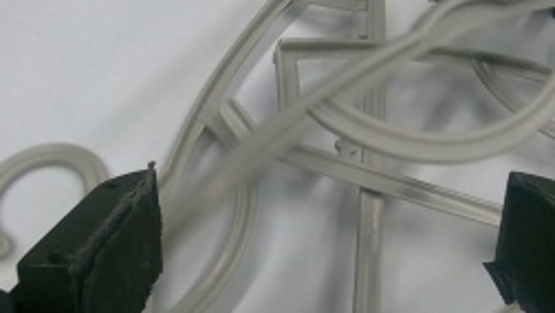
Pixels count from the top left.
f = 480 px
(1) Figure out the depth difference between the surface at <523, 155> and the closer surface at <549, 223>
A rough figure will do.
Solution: Around 17cm.
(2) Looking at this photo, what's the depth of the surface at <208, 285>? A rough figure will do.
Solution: Around 20cm.
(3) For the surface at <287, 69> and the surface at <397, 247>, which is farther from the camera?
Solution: The surface at <287, 69>.
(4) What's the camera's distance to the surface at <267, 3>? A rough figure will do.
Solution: Around 29cm.
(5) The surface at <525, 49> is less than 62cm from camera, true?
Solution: Yes.
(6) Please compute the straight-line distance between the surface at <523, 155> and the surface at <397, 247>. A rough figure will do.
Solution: Around 9cm.
